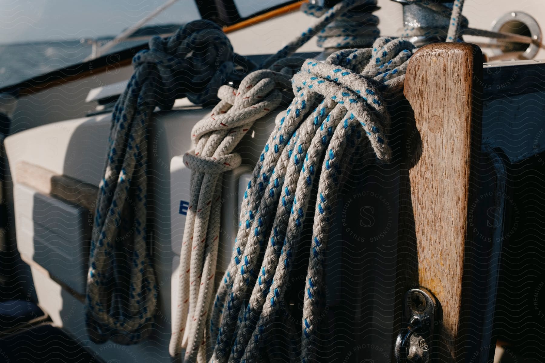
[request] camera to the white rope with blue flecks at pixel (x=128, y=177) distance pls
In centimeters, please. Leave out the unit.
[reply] 87.9
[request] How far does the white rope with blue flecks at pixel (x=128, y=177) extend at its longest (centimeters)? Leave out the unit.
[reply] 43.0
